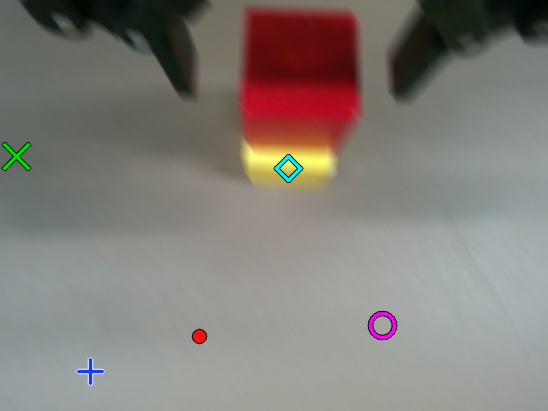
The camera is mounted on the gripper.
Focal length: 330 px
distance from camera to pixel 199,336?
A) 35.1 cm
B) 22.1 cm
B
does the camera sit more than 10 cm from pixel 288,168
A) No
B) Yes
B
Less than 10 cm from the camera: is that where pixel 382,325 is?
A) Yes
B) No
B
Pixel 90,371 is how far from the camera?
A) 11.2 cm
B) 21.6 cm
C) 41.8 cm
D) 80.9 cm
B
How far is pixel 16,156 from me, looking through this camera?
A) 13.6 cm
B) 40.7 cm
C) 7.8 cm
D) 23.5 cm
D
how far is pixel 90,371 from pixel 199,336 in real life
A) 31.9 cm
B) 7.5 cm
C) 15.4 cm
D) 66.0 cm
B
